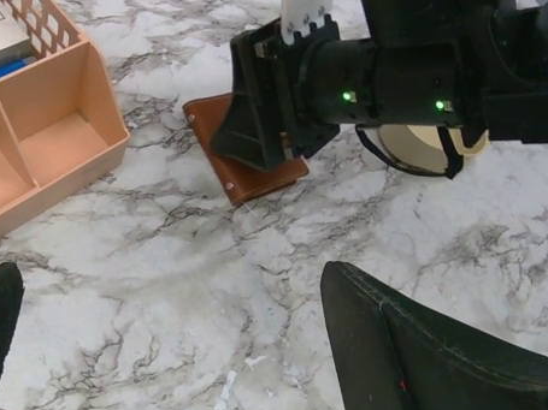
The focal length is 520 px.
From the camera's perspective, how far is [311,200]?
19.24 inches

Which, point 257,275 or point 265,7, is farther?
point 265,7

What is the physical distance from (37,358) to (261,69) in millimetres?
251

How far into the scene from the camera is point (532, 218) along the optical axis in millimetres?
597

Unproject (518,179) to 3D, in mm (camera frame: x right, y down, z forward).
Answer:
(265, -28, 616)

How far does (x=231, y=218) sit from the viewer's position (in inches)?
17.55

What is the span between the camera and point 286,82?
14.01 inches

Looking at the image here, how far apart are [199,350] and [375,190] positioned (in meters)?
0.240

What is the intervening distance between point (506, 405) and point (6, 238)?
36.8 centimetres

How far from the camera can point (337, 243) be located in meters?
0.480

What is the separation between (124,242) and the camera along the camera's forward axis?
1.303ft

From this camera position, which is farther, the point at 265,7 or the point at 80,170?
the point at 265,7

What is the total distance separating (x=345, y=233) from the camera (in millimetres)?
487

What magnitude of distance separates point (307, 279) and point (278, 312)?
4.1 centimetres

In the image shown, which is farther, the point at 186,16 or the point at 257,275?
the point at 186,16

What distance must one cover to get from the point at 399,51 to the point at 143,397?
280mm

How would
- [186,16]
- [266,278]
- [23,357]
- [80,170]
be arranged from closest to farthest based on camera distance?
[23,357] < [80,170] < [266,278] < [186,16]

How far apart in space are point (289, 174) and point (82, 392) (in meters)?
0.246

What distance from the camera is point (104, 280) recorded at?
37.8cm

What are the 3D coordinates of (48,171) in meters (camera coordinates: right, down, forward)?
(-0.178, -0.027, 0.392)

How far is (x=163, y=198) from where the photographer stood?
1.403ft

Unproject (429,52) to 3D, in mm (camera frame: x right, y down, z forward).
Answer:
(85, -85, 306)

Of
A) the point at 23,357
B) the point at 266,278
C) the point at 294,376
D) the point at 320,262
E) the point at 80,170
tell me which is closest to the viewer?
the point at 23,357
